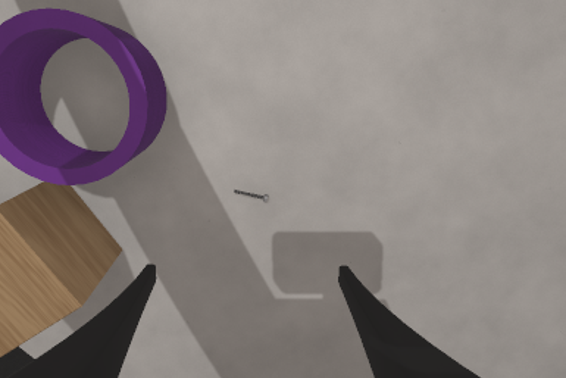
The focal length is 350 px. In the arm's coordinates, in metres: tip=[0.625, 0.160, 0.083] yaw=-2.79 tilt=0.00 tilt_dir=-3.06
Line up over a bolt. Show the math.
Bolt: at (252, 194)
Going straight down, the gripper lands at: (247, 200)
Offset right in the picture ≈ 0.003 m
Offset up in the picture ≈ 0.005 m
Picture right, in the arm's axes = (cos(yaw), sin(yaw)) = (cos(-2.79), sin(-2.79)) = (-0.939, -0.344)
Picture up, in the arm's axes = (-sin(yaw), cos(yaw)) = (0.344, -0.939)
Move = offset right × picture right + offset up × picture up = 0.003 × (-0.939, -0.344) + 0.005 × (0.344, -0.939) = (-0.001, -0.006) m
Target = tip + move = (0.625, 0.160) + (-0.001, -0.006) = (0.624, 0.154) m
Length of the move = √((-0.001)² + (-0.006)²) = 0.006 m
Lined up to begin with (within 0.02 m)? 0.006 < 0.02, so yes
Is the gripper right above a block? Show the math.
Block: at (22, 265)
Going straight down, the gripper lands at: (247, 200)
Offset right in the picture ≈ -0.123 m
Offset up in the picture ≈ -0.013 m
Picture right, in the arm's axes = (cos(yaw), sin(yaw)) = (cos(-2.79), sin(-2.79)) = (-0.939, -0.344)
Picture up, in the arm's axes = (-sin(yaw), cos(yaw)) = (0.344, -0.939)
Move = offset right × picture right + offset up × picture up = -0.123 × (-0.939, -0.344) + (-0.013) × (0.344, -0.939) = (0.111, 0.055) m
Target = tip + move = (0.625, 0.160) + (0.111, 0.055) = (0.736, 0.215) m
Length of the move = √(0.111² + 0.055²) = 0.124 m
Lined up (within 0.02 m)? 0.124 ≥ 0.02, so no
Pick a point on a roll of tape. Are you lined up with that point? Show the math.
Roll of tape: at (22, 108)
Going straight down, the gripper lands at: (247, 200)
Offset right in the picture ≈ -0.140 m
Offset up in the picture ≈ 0.068 m
Picture right, in the arm's axes = (cos(yaw), sin(yaw)) = (cos(-2.79), sin(-2.79)) = (-0.939, -0.344)
Picture up, in the arm's axes = (-sin(yaw), cos(yaw)) = (0.344, -0.939)
Move = offset right × picture right + offset up × picture up = -0.140 × (-0.939, -0.344) + 0.068 × (0.344, -0.939) = (0.155, -0.016) m
Target = tip + move = (0.625, 0.160) + (0.155, -0.016) = (0.780, 0.144) m
Length of the move = √(0.155² + (-0.016)²) = 0.156 m
Lined up (within 0.02 m)? 0.156 ≥ 0.02, so no
